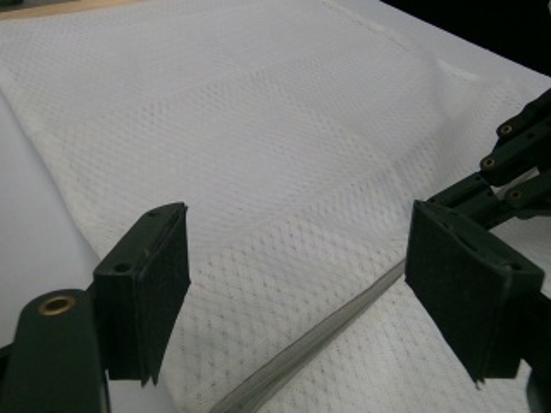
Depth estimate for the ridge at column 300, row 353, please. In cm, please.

~17.5 cm

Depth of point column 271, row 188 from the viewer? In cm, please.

~24.3 cm

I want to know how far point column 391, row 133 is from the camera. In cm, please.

~30.0 cm

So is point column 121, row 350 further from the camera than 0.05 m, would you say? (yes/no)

yes

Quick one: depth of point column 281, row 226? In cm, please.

~22.3 cm

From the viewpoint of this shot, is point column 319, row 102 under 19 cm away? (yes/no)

no

